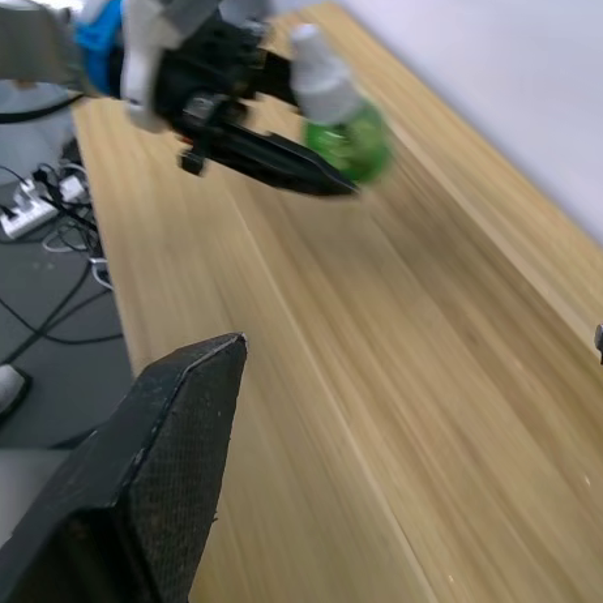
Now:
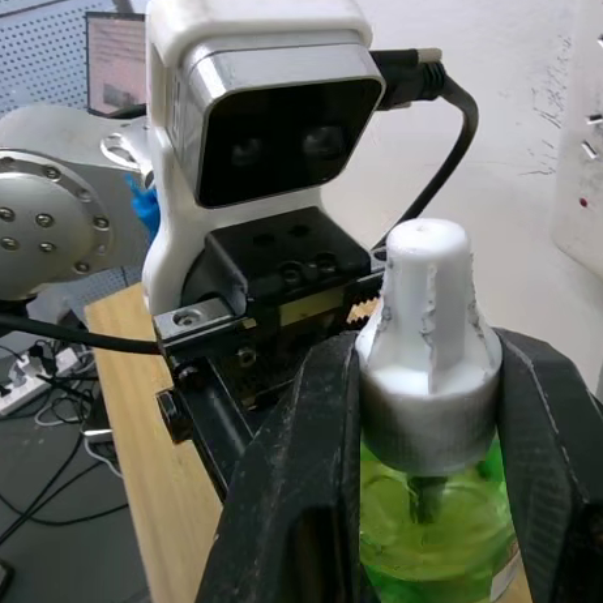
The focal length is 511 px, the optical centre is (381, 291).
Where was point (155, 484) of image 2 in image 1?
[145, 277]
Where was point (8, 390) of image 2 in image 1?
[15, 214]
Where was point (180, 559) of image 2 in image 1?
[168, 347]
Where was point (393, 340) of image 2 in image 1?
moved
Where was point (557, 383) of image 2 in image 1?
on the gripper
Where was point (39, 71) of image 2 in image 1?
out of view
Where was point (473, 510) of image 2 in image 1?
moved
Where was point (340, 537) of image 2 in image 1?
on the gripper
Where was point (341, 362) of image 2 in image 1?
on the gripper
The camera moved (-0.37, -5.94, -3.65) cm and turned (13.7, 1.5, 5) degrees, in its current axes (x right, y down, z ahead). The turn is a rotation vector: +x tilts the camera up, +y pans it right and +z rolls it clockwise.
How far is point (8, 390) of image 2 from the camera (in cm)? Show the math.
Match in image 1: (15, 214)
Lens distortion: too large to triangulate
Estimated depth ≈ 115.0 cm
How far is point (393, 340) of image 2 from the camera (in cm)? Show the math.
Match in image 1: it moved, so can't triangulate
Estimated depth ≈ 8.2 cm
